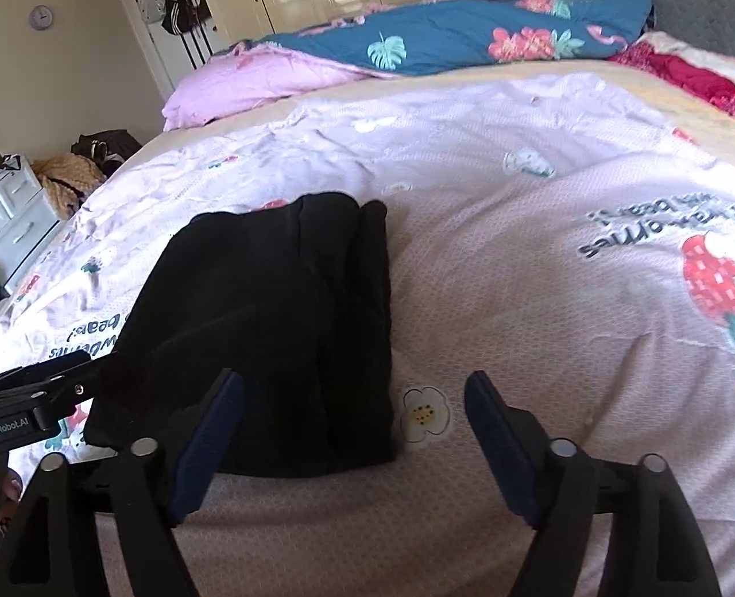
Give me the depth of the spot at (x=86, y=385).
Answer:
13.2 cm
Now find how far the spot at (x=406, y=329) is from the spot at (x=298, y=354).
Answer:
9.2 cm
Roughly how far is the spot at (x=132, y=118) from the spot at (x=213, y=190) in the actual scene?
Answer:
280.9 cm
Who's closer to the camera, the spot at (x=298, y=354) or the spot at (x=213, y=190)?
Answer:
the spot at (x=298, y=354)
What distance is there between the spot at (x=614, y=85) and the spot at (x=86, y=385)?
Answer:
75.7 cm
i need the depth for the spot at (x=406, y=329)
Answer:
22.7 cm
Check: the spot at (x=379, y=527) nearer than 8.4 cm to camera?
Answer:
no
